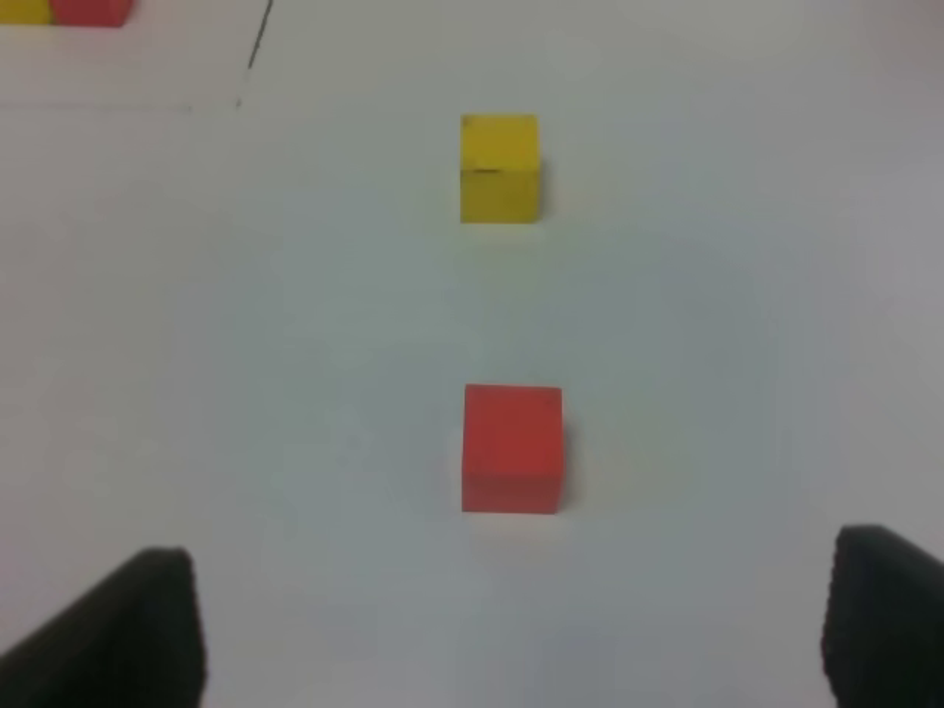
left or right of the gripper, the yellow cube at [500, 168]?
Right
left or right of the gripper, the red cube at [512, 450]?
Right
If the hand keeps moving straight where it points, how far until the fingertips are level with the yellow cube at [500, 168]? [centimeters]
35.0 cm
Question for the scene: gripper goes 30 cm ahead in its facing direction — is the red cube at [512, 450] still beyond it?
No
